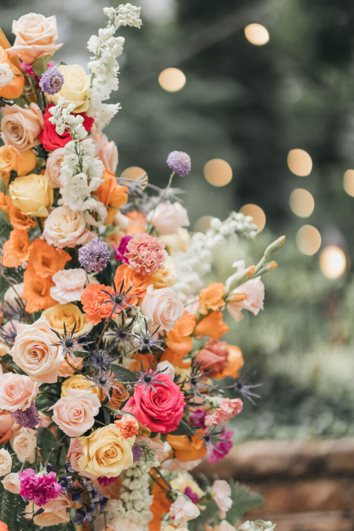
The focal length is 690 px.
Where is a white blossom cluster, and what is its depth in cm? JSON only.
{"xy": [108, 62], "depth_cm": 97.2}
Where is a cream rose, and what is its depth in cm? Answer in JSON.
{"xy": [38, 351], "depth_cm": 88.1}
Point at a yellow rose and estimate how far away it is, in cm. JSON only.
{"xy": [106, 451], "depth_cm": 90.0}
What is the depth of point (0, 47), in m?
1.002
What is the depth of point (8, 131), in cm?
99.8
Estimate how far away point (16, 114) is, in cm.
98.5
